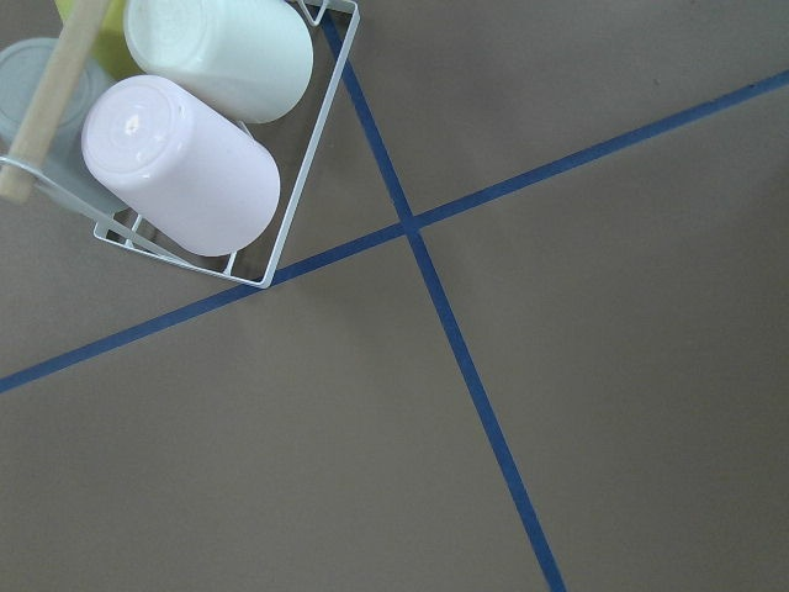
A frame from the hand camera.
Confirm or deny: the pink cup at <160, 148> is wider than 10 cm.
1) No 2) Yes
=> 1
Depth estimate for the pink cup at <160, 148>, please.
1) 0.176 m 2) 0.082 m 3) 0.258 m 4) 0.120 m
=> 3
